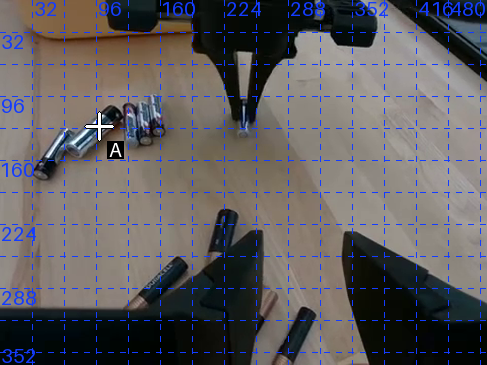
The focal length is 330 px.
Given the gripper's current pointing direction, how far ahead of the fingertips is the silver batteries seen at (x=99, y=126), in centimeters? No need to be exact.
15

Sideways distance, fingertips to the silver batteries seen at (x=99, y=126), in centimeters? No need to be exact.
left by 14

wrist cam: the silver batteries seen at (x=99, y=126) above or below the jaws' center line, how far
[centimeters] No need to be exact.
up by 1

